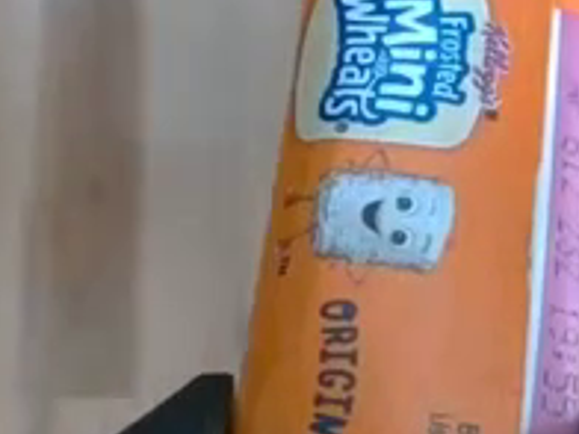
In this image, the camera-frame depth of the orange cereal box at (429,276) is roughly 0.095 m.
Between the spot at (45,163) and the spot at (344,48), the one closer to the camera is the spot at (344,48).
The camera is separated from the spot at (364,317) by 0.094 m.
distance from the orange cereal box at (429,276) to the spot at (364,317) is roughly 0.008 m
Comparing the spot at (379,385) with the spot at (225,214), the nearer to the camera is the spot at (379,385).
